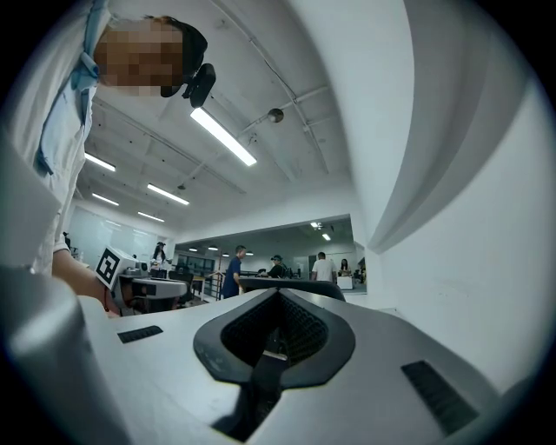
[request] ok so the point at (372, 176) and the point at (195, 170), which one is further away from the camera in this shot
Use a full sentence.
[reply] Of the two, the point at (372, 176) and the point at (195, 170), the farther is the point at (195, 170).
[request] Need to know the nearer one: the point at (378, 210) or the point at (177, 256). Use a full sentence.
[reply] The point at (378, 210) and the point at (177, 256) differ in depth, and the closer of them is the point at (378, 210).
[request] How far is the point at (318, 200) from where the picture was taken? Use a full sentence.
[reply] The estimated depth of the point at (318, 200) from the camera is 2.61 m.
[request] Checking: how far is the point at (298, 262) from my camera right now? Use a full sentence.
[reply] Looking through the camera, the point at (298, 262) is about 5.65 m away.
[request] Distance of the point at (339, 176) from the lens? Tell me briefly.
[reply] The point at (339, 176) is at a depth of 2.49 m.
